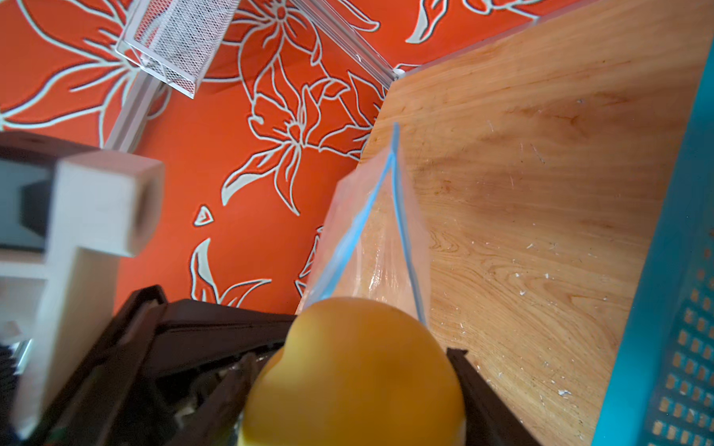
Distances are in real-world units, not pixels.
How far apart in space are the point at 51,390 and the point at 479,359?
318 mm

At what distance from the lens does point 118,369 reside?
102 mm

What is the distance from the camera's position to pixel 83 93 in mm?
426

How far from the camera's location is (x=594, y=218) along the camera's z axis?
254 mm

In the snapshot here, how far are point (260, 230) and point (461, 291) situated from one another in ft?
1.502

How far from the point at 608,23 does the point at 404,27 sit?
1.131ft

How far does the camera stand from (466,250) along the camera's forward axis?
34.6 centimetres

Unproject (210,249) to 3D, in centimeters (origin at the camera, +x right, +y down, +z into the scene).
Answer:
(-31.6, 5.2, 57.3)

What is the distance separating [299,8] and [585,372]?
72.7cm

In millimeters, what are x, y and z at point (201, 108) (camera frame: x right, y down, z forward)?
(-309, -214, 515)

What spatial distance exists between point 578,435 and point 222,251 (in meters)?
0.605

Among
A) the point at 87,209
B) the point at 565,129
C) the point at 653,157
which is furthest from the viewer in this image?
the point at 565,129

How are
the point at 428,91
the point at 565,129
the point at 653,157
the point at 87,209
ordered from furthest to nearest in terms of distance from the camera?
the point at 428,91
the point at 565,129
the point at 653,157
the point at 87,209

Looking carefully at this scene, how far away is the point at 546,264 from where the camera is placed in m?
0.272

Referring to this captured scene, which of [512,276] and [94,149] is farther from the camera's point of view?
[512,276]

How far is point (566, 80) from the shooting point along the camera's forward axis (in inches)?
12.47

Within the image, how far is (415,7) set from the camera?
19.04 inches

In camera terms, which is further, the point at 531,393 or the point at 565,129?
the point at 565,129

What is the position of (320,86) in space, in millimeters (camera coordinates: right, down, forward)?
(-89, -307, 626)

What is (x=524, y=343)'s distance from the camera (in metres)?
0.264

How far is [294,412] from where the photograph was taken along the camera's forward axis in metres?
0.063

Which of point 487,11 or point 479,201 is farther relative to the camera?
point 487,11

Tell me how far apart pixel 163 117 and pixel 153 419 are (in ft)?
1.778
